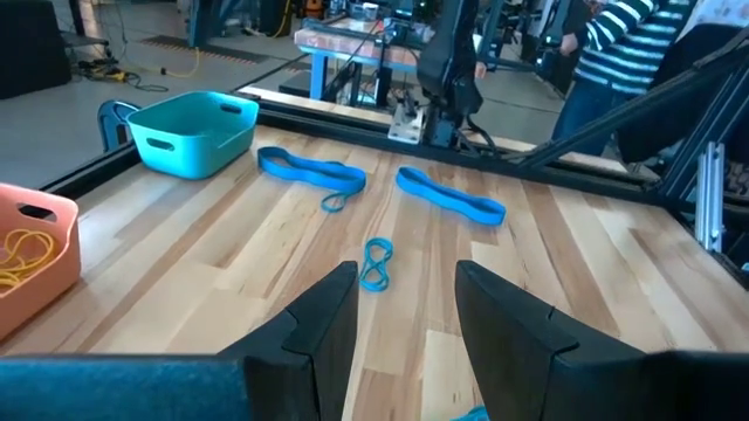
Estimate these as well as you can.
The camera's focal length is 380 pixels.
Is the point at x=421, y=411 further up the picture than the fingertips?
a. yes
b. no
b
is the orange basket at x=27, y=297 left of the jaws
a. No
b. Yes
b
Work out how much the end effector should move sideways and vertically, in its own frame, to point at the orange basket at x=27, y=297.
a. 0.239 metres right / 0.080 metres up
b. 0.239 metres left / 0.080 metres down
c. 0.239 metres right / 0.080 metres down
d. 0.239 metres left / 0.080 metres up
b
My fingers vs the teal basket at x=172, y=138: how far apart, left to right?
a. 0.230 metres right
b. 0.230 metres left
b
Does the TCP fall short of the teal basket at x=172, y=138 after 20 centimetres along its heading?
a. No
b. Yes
b
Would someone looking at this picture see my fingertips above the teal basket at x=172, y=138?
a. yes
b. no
b
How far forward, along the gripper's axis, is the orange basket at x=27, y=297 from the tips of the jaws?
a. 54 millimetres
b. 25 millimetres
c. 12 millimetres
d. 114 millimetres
d
